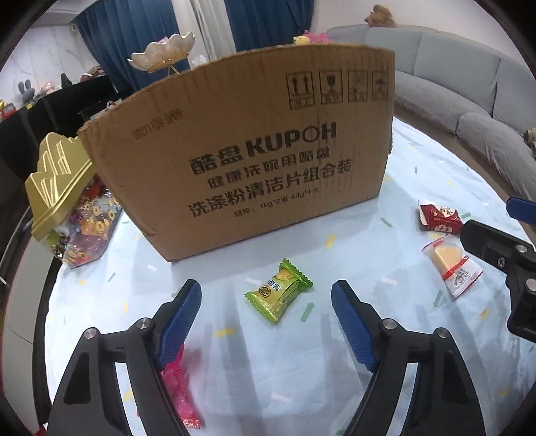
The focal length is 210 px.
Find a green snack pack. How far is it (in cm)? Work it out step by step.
Position in the image: (278, 291)
Endpoints: (257, 311), (298, 269)
Size in pixels = √((298 - 257)² + (311 - 269)²) = 59 px
Real size ≈ 4.3 cm
Distance from the camera = focal length × real size / size in pixels = 210 × 4.3 / 59 = 15.3 cm
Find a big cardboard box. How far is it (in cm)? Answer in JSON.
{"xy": [254, 161], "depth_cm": 13.3}
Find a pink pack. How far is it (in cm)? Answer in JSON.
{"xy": [182, 386], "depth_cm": 10.8}
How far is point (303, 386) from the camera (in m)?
0.103
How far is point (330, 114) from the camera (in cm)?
11.7
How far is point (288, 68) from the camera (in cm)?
9.1
